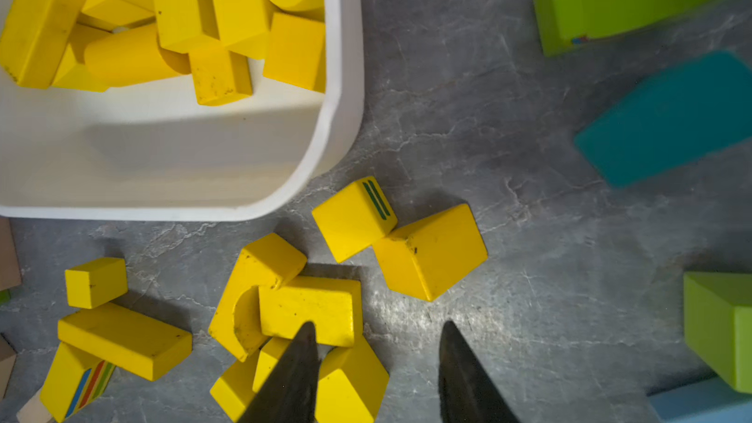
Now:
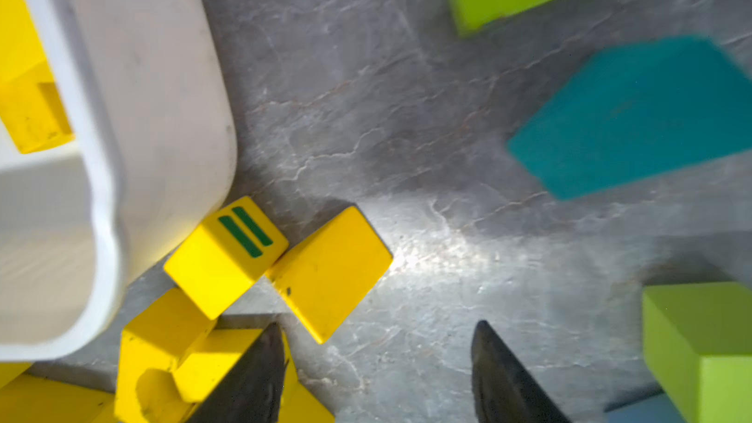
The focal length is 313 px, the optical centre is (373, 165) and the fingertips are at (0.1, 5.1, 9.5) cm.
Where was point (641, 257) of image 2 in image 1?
[681, 245]
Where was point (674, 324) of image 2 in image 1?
[711, 290]
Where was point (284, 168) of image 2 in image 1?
[390, 141]
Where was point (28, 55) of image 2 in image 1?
[247, 30]
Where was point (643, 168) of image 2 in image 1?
[684, 153]
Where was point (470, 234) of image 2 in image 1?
[536, 210]
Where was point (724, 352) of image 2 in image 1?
out of view
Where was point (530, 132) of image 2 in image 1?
[594, 129]
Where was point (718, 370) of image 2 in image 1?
[750, 320]
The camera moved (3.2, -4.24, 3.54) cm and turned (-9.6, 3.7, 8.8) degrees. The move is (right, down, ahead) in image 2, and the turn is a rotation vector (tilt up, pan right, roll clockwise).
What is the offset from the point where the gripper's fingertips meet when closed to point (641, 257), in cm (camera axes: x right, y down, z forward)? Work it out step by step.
Match in image 1: (681, 245)
Lens distortion: small
Corrected for the turn = (681, 245) rotated by (9.6, -3.7, -8.8) degrees = (643, 146)
Parallax in y = 146 - 257 = -111 px
Pixels from centre = 146 - 165 = -19 px
Depth = (focal length * move down - pixels from centre * move ahead) / parallax = (313 * (-4.24) - (-19) * 3.54) / (-111) = (-1327.12 - (-67.26)) / (-111) = -1259.86 / (-111) = 11.4 cm
Right of the camera ≈ 9.8 cm
Down from the camera ≈ 3.2 cm
From the fingertips = (right, down, depth) - fingertips = (9.8, 3.2, 11.4) - (0.1, 5.1, 9.5) = (9.7, -1.9, 1.9) cm
Between the fingers? no
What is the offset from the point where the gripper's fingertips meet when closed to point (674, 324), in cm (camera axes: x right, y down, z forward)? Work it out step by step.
Match in image 1: (711, 290)
Lens distortion: small
Corrected for the turn = (711, 290) rotated by (9.6, -3.7, -8.8) degrees = (669, 181)
Parallax in y = 181 - 324 = -143 px
Pixels from centre = 181 - 165 = 16 px
Depth = (focal length * move down - pixels from centre * move ahead) / parallax = (313 * (-4.24) - 16 * 3.54) / (-143) = (-1327.12 - 56.64) / (-143) = -1383.76 / (-143) = 9.7 cm
Right of the camera ≈ 9.4 cm
Down from the camera ≈ 4.6 cm
From the fingertips = (right, down, depth) - fingertips = (9.4, 4.6, 9.7) - (0.1, 5.1, 9.5) = (9.3, -0.5, 0.2) cm
Between the fingers? no
